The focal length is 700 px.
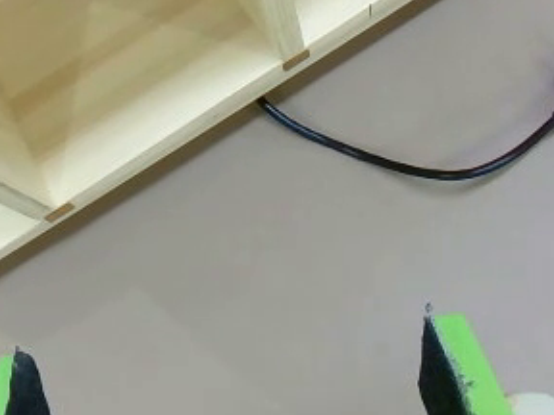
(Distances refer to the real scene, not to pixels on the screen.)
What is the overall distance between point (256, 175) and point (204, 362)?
0.457ft

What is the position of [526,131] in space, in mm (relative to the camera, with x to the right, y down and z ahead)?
(183, -52, 487)

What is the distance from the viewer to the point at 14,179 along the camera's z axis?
40.3 cm

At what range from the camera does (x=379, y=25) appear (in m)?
0.52

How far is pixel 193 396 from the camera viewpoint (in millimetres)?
480

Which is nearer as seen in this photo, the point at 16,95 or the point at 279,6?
the point at 279,6

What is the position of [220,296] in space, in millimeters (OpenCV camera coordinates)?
(-39, 64, 493)

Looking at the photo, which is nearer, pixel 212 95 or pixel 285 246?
pixel 212 95

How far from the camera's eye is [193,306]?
0.49 meters

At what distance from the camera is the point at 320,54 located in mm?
475

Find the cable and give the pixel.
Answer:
[414,171]

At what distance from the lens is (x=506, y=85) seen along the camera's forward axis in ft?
1.63

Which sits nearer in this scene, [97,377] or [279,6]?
[279,6]

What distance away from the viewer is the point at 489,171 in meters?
0.48

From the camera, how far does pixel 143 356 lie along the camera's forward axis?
1.610 feet

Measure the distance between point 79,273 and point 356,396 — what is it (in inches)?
8.78

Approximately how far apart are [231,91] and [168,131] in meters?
0.05

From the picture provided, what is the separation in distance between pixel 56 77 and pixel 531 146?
1.131 ft
